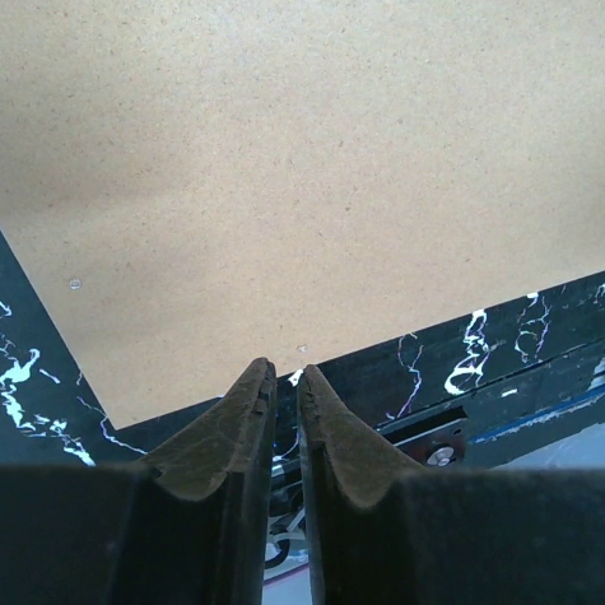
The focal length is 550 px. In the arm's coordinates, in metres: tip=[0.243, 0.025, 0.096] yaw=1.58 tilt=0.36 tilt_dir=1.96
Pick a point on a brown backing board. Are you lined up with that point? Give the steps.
Brown backing board: pixel (308, 171)
Going straight down, the gripper lands at: (218, 220)
Gap right in the image ≈ 0.035 m
Gap up in the image ≈ 0.014 m
Image right, in the arm's axes = (cos(yaw), sin(yaw)) = (cos(1.58), sin(1.58)) = (-0.009, 1.000)
Image up, in the arm's axes = (-sin(yaw), cos(yaw)) = (-1.000, -0.009)
Move = gap right · image right + gap up · image up = 0.035 · (-0.009, 1.000) + 0.014 · (-1.000, -0.009) = (-0.014, 0.035) m
Target = tip + move = (0.243, 0.025) + (-0.014, 0.035) = (0.229, 0.060) m
Length of the move = √((-0.014)² + 0.035²) = 0.038 m
Lined up (within 0.02 m)? 0.038 ≥ 0.02, so no
